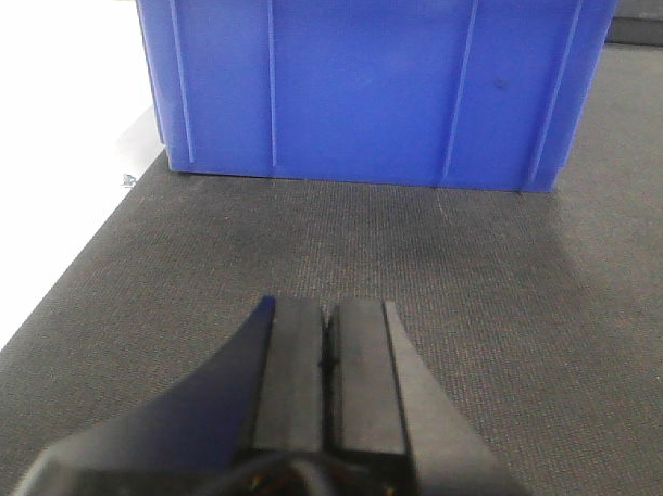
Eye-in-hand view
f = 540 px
Prompt: Which one's nearer, the surface at [457, 74] or the belt @ [502, 310]?
Response: The belt @ [502, 310]

Prompt: What distance is the surface at [9, 371] from the camera at?
Response: Approximately 0.255 m

Prompt: Estimate the camera's range to the surface at [647, 379].
Response: Approximately 0.276 m

Prompt: Which one is closer to the lens, the surface at [146, 370] or the surface at [249, 105], in this image?
Response: The surface at [146, 370]

Prompt: What distance is there between the surface at [146, 370] and the belt @ [502, 310]?
Response: Approximately 0.195 m

Prompt: The surface at [647, 379] to the surface at [249, 105], how far?
Response: Approximately 0.304 m

Prompt: Find out if the surface at [226, 124] is farther than 0.9 m from the camera
Response: No

